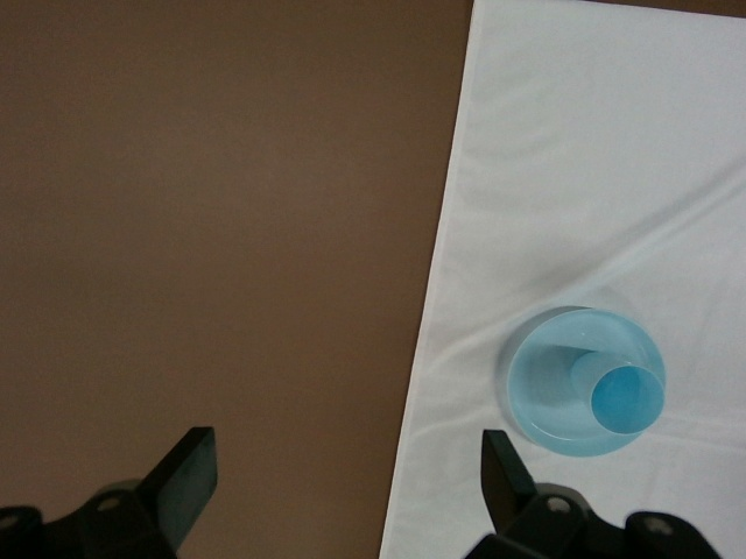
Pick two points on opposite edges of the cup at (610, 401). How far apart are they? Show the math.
Physical size ≈ 7.2 cm
Edges: (600, 424), (629, 361)
Apparent size = √((629 - 600)² + (424 - 361)²) = 69 px
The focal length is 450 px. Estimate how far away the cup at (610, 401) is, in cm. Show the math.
Distance from the camera = focal length × physical size / apparent size = 450 × 7.2 / 69 = 47.0 cm
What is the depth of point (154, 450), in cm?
59.1
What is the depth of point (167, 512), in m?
0.12
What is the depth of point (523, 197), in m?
0.52
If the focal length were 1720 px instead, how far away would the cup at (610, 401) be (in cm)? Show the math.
Distance from the camera = focal length × physical size / apparent size = 1720 × 7.2 / 69 = 179.5 cm
